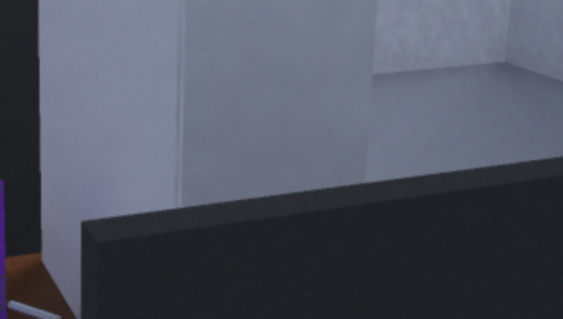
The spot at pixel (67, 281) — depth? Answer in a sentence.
The estimated depth of the spot at pixel (67, 281) from the camera is 1.25 metres.
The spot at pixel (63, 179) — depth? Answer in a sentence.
The estimated depth of the spot at pixel (63, 179) from the camera is 1.23 metres.
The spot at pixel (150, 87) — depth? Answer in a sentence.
The estimated depth of the spot at pixel (150, 87) from the camera is 0.91 metres.
